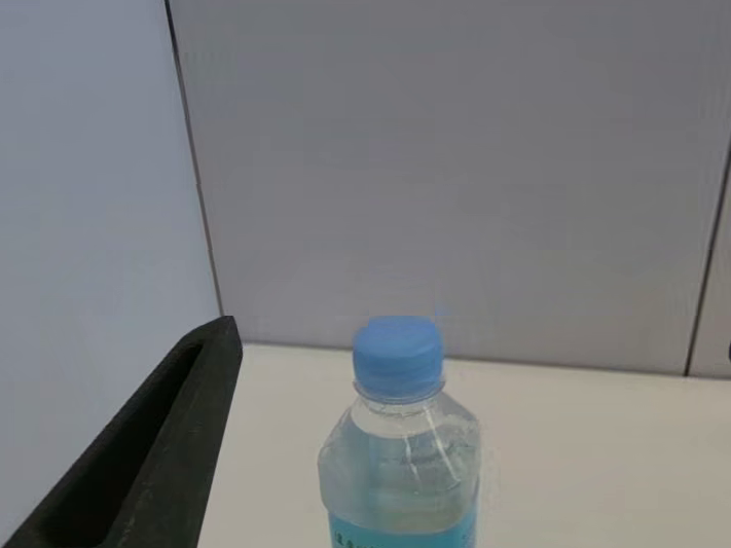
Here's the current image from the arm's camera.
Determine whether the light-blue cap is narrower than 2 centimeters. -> No
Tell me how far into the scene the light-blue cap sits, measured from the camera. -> Estimated at 22.9 centimeters.
